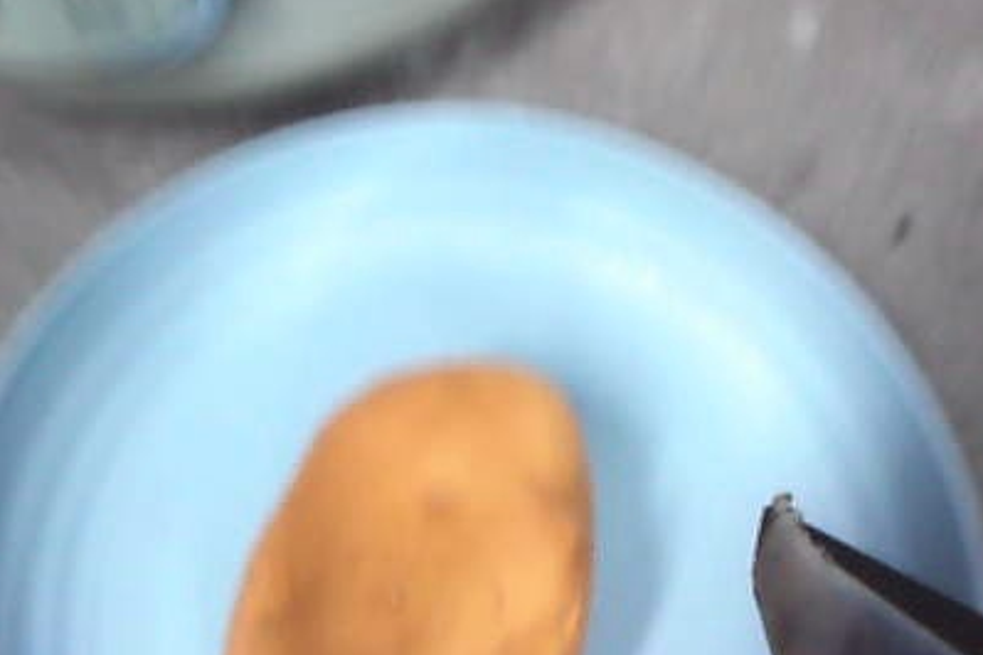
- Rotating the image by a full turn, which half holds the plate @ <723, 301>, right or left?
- Right.
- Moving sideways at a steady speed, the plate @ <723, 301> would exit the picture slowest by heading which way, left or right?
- Left.
